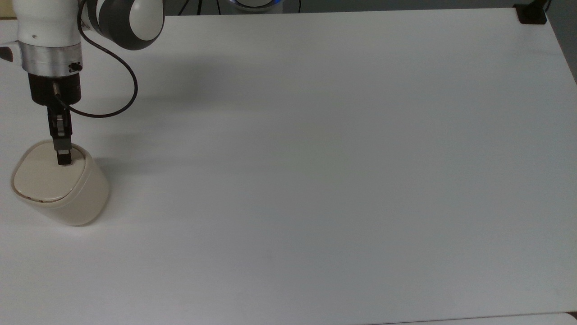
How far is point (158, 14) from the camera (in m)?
0.632
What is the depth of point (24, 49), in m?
0.604
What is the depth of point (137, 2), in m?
0.599
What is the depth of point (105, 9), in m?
0.598
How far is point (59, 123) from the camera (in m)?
0.667
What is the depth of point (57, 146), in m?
0.688
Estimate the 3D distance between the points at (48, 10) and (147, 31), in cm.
13.5
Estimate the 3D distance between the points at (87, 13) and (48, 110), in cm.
18.9
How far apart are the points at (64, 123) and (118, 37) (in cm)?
18.1
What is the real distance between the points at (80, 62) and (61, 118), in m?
0.099
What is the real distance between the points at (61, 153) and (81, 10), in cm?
25.5
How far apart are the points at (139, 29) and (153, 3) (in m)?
0.046
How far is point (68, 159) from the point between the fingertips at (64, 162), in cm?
1.5
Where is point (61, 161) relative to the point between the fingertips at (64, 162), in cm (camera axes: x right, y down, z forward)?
0.5, -0.1, -1.8
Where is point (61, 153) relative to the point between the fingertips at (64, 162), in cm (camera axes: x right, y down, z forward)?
0.8, -1.5, -2.6
